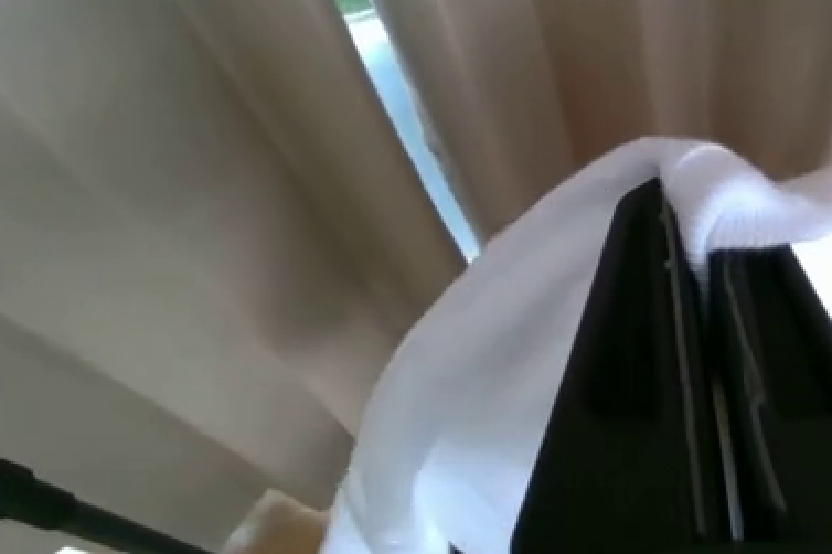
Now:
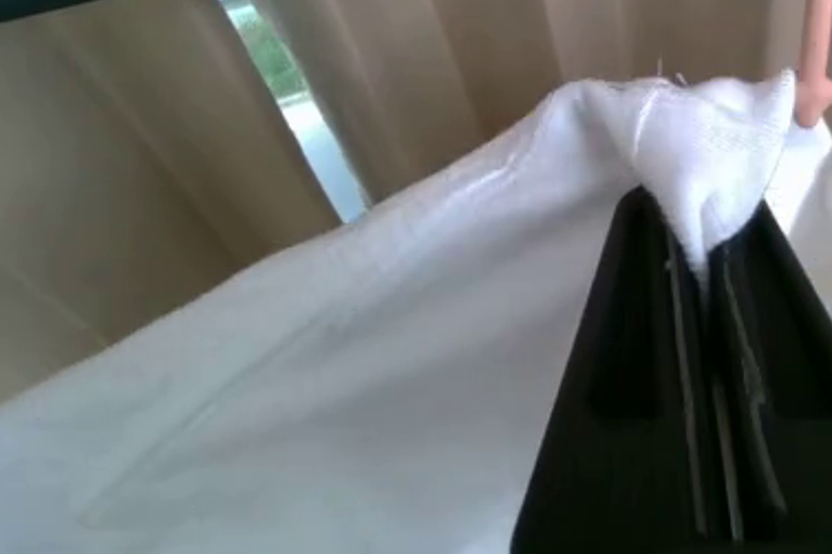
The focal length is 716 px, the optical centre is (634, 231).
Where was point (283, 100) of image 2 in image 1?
[349, 15]
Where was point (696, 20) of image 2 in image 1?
out of view
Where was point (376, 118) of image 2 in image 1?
[443, 36]
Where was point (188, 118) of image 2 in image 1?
[252, 26]
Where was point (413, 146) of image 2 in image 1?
[480, 69]
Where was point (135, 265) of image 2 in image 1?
[197, 180]
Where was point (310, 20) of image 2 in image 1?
out of view
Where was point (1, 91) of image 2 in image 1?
out of view
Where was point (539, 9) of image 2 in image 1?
out of view
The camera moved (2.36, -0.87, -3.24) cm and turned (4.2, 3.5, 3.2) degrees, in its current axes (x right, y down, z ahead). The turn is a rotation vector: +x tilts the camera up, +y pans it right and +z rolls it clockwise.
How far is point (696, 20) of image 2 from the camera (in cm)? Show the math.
Match in image 1: out of view, so can't triangulate
Depth by eye ≈ 62.7 cm
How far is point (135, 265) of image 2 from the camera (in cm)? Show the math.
Match in image 1: (197, 180)
Lens distortion: small
Without the rotation = (197, 180) rotated by (-4.2, -3.5, -3.2) degrees = (134, 258)
Shift in y = 258 − 265 = -7 px, too small to triangulate
Depth by eye ≈ 61.8 cm
